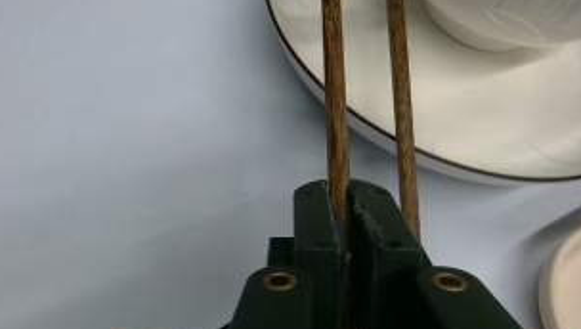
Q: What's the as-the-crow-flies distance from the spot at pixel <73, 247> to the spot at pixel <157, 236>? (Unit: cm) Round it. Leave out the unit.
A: 3
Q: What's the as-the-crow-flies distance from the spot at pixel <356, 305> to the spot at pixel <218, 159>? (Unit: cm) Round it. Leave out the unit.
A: 9
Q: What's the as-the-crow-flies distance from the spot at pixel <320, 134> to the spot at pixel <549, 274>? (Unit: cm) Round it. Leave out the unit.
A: 10
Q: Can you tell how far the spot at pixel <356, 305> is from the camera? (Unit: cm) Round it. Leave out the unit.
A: 9
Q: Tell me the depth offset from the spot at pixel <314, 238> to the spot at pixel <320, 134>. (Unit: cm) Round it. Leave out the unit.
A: 9
